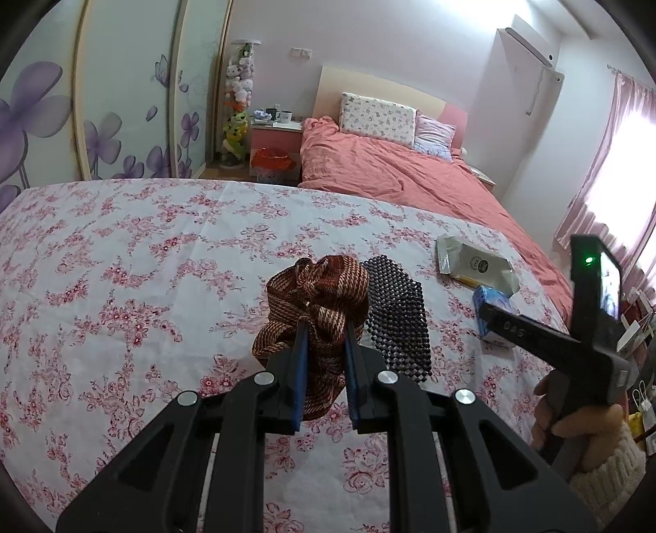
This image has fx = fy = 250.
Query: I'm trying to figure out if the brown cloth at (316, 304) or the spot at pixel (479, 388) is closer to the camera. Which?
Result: brown cloth at (316, 304)
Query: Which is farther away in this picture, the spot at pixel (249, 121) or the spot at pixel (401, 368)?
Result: spot at pixel (249, 121)
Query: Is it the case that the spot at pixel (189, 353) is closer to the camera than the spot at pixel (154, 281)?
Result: yes
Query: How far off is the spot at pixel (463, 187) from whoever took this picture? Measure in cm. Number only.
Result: 154.9
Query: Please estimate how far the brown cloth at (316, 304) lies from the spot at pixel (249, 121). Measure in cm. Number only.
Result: 216.4
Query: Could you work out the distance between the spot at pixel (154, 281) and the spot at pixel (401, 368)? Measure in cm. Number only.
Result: 23.4
